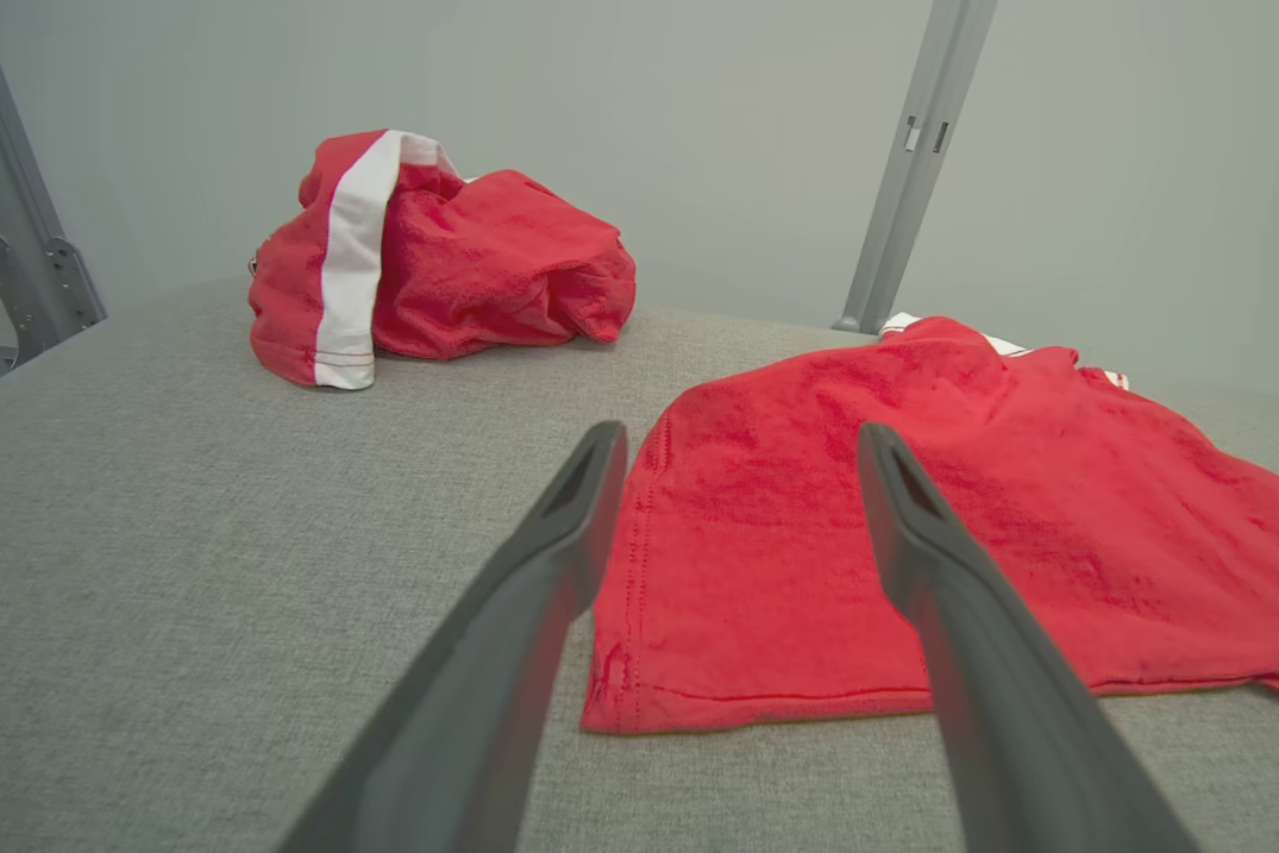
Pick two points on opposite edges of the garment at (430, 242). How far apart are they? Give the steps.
Real size ≈ 12.4 cm
Edge pixels: (411, 134), (452, 357)
Size in pixels = √((452 − 411)² + (357 − 134)²) = 227 px
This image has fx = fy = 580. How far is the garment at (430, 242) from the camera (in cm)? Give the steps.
Depth = focal length × real size ÷ size in pixels = 580 × 12.4 ÷ 227 = 31.7 cm
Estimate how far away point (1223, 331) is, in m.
0.860
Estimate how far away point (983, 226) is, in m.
0.758
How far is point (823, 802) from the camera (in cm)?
16.7
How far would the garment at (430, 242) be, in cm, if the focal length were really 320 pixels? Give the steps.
Depth = focal length × real size ÷ size in pixels = 320 × 12.4 ÷ 227 = 17.5 cm
